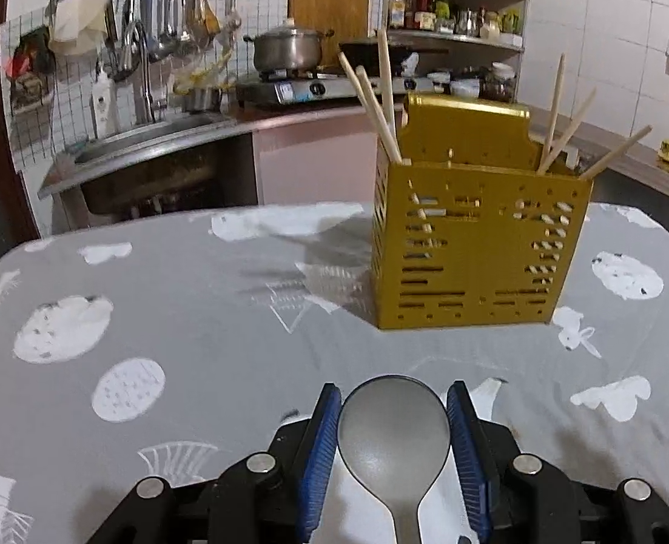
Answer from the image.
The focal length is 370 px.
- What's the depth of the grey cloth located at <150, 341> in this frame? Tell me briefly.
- About 274 millimeters from the camera.
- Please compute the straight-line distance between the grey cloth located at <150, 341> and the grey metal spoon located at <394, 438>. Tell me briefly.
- Around 239 millimeters, point to point.
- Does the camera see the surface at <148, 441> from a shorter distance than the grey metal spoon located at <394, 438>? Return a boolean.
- False
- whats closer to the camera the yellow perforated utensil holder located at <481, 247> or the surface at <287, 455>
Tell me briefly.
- the surface at <287, 455>
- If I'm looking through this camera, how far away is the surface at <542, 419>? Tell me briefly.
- Depth: 202 millimeters.
